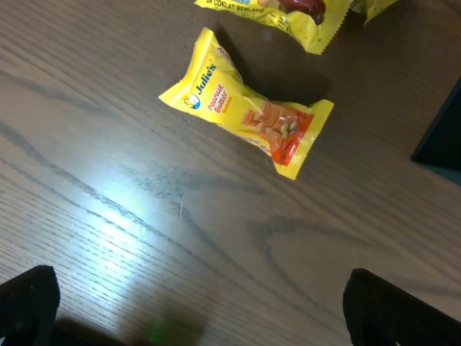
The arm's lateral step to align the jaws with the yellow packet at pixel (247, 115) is 3.5 cm right.
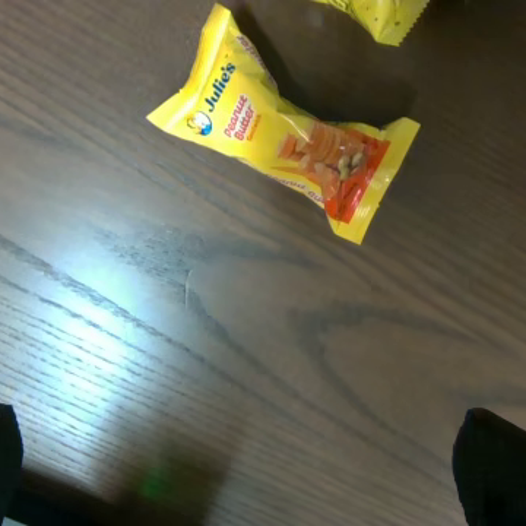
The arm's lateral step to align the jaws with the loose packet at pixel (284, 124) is 2.3 cm right.
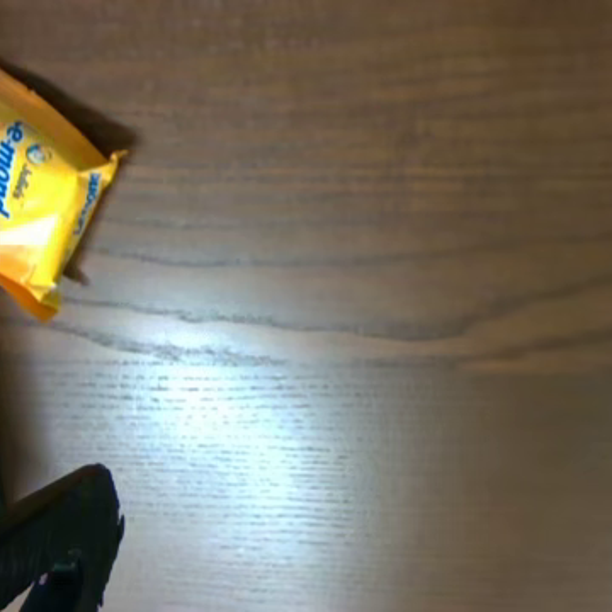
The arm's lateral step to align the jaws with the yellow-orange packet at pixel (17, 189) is 13.5 cm left.
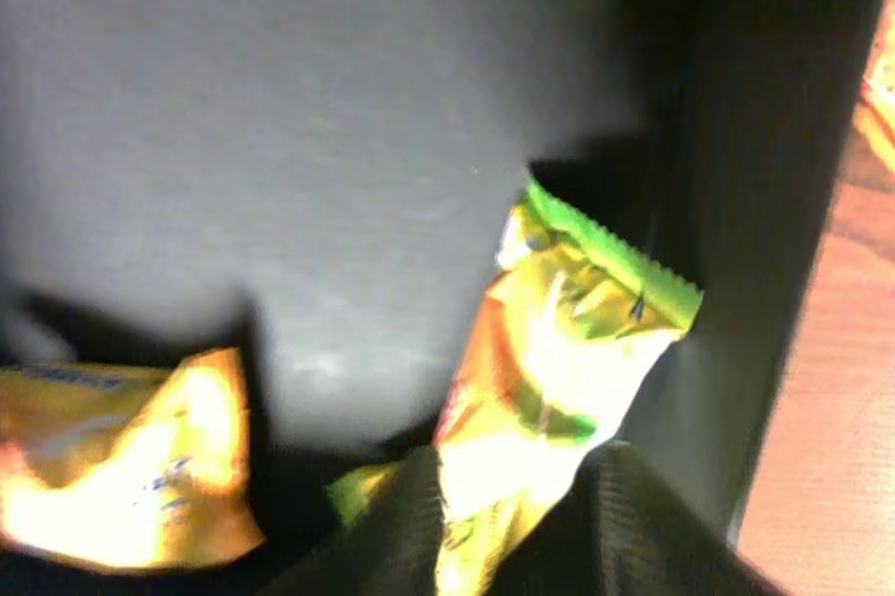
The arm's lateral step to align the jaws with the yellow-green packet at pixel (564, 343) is 1.1 cm right.
